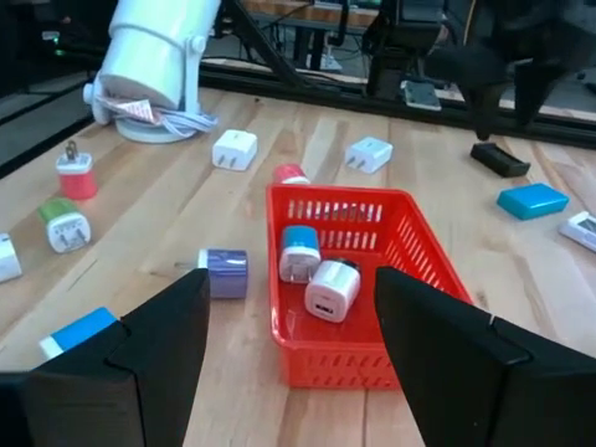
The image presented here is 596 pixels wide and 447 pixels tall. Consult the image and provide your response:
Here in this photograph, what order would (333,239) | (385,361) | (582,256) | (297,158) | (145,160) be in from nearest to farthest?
1. (385,361)
2. (333,239)
3. (582,256)
4. (145,160)
5. (297,158)

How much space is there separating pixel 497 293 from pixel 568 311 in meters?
0.050

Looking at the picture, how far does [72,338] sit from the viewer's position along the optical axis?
0.692 feet

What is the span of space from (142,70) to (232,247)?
0.747ft

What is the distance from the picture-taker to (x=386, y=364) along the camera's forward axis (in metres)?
0.218

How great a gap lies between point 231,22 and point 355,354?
54.9cm

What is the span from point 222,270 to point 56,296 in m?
0.119

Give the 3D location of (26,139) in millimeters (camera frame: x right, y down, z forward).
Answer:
(-1513, -468, 2121)

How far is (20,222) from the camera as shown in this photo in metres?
0.325

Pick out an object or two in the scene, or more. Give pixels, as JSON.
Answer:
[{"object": "red tray", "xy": [366, 298]}]

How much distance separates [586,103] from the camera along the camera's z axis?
3.216 meters

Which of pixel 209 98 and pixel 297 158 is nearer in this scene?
pixel 297 158

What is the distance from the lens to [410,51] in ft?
1.890

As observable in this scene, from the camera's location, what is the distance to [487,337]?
6.9cm

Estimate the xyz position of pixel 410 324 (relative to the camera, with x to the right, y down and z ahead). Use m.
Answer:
(0.024, 0.021, 0.088)

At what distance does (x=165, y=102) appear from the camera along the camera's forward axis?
0.443 metres

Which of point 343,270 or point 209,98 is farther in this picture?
point 209,98

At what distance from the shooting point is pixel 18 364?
22.4cm
